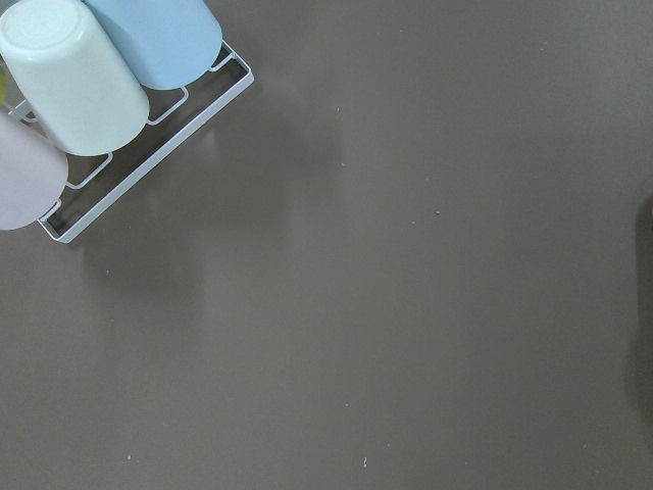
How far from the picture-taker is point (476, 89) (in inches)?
16.25

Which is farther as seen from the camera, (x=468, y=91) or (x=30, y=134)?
(x=468, y=91)

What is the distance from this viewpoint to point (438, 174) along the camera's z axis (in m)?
0.401

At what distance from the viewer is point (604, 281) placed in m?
0.375

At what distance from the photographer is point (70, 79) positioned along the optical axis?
0.943 feet

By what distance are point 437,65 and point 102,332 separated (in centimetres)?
36.7

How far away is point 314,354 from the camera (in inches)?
14.91

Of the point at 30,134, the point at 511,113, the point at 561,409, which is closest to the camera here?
the point at 30,134

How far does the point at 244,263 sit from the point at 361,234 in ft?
0.332

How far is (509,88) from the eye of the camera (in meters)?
0.411

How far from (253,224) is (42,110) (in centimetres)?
17.0

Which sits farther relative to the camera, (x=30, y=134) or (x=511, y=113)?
(x=511, y=113)

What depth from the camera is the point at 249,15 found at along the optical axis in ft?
1.450

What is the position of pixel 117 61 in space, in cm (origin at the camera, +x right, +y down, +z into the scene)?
(-13.6, -12.1, 30.9)

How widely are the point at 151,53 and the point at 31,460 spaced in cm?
32.9

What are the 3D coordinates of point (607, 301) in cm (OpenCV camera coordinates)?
(22.0, 4.2, 37.2)

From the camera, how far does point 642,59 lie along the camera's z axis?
16.06 inches

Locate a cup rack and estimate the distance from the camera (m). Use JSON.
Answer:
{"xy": [157, 156], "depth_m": 0.418}
